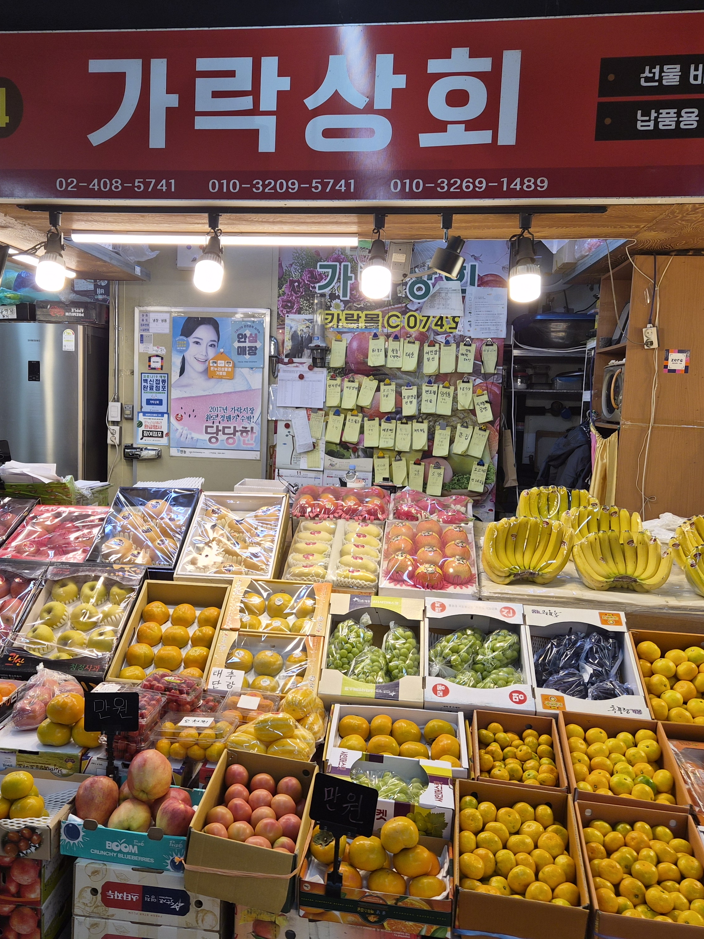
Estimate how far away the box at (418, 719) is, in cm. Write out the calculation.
Opposite edges: (325, 735), (467, 746)
True size ≈ 36.9 cm
Size in pixels = √((467 - 325)² + (746 - 735)²) = 142 px
Focal length ≈ 830 px
Distance = focal length · true size / size in pixels = 830 · 36.9 / 142 = 215.7 cm
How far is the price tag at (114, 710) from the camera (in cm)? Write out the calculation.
Opposite edges: (84, 712), (138, 712)
True size ≈ 14.5 cm
Size in pixels = 138 - 84 = 54 px
Distance = focal length · true size / size in pixels = 830 · 14.5 / 54 = 222.9 cm
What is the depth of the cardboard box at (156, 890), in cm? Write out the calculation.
Opposite edges: (74, 886), (221, 904)
True size ≈ 35.5 cm
Size in pixels = √((221 - 74)² + (904 - 886)²) = 148 px
Distance = focal length · true size / size in pixels = 830 · 35.5 / 148 = 199.1 cm
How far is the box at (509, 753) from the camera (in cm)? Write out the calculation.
Opposite edges: (473, 753), (563, 753)
True size ≈ 23.1 cm
Size in pixels = 563 - 473 = 90 px
Distance = focal length · true size / size in pixels = 830 · 23.1 / 90 = 213.0 cm
